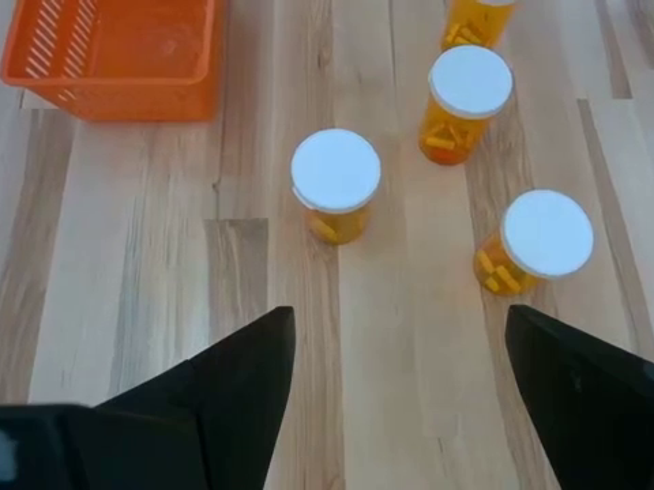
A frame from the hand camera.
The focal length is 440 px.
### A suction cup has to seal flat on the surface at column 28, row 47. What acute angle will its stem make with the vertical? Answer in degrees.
78

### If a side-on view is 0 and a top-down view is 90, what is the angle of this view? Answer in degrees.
72

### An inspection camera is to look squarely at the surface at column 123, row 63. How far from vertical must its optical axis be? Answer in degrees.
2

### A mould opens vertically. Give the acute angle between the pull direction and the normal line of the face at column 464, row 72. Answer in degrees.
0

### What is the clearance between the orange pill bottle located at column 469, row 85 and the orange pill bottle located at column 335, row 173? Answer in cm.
4.7

